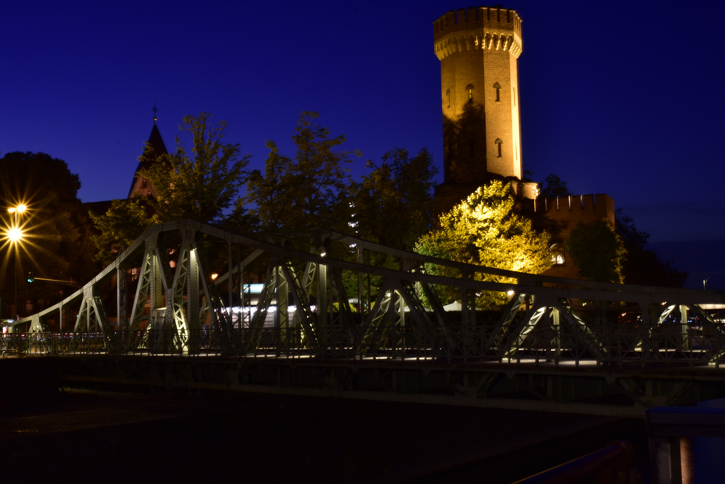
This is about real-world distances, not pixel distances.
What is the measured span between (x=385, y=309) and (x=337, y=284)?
1.83m

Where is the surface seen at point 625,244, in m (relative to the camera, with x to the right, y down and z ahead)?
(26.53, 0.25, 70.00)

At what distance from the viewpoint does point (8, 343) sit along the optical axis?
32938mm

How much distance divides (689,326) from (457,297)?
81.8ft

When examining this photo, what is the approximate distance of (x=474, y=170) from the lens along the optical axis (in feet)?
182

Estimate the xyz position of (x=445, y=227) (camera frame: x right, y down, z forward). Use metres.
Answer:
(5.00, -0.85, 42.00)

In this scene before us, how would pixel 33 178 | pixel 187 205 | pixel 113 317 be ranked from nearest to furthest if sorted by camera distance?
1. pixel 187 205
2. pixel 33 178
3. pixel 113 317

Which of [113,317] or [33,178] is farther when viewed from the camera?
[113,317]

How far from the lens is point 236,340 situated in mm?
22172

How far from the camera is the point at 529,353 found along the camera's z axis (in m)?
21.5

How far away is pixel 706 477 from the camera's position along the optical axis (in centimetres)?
490

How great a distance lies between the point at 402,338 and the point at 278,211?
53.0 feet

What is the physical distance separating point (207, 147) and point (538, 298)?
70.1 feet

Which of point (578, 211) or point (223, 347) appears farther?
point (578, 211)

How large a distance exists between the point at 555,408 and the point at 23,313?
48.9 meters

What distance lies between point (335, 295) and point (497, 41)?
30113mm

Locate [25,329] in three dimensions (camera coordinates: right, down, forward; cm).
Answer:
(-2122, 551, 4372)

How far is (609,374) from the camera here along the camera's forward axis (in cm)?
1389

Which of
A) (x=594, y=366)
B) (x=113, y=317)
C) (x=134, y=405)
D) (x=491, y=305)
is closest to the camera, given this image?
(x=594, y=366)

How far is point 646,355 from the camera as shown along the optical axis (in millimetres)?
14102

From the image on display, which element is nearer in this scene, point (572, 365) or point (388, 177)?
point (572, 365)

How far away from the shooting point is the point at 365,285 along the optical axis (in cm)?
3900

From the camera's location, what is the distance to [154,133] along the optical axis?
2894 inches
